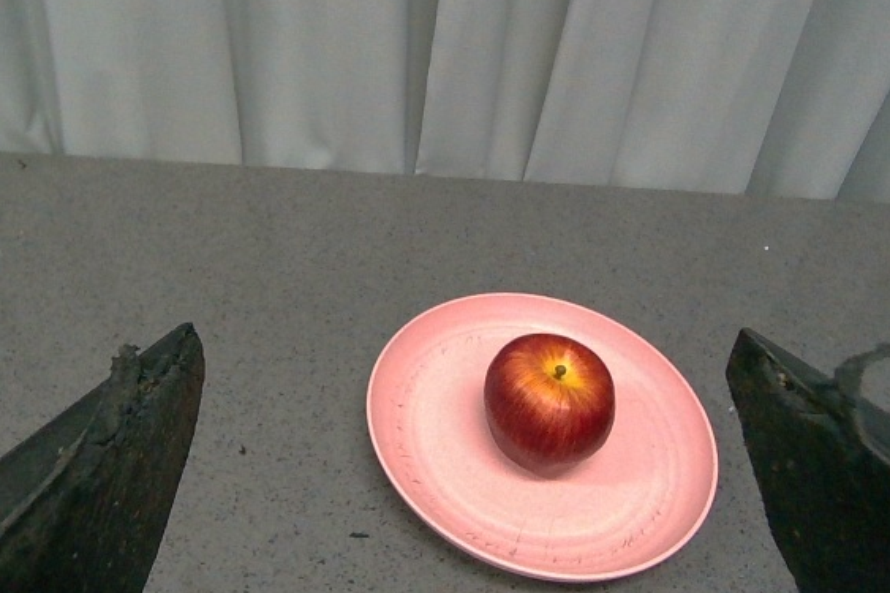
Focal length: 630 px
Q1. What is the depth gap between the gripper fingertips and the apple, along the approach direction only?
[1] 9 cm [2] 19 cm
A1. [2] 19 cm

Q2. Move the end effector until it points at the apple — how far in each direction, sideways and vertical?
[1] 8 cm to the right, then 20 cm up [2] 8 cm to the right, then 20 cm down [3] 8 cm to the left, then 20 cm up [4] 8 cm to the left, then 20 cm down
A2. [2] 8 cm to the right, then 20 cm down

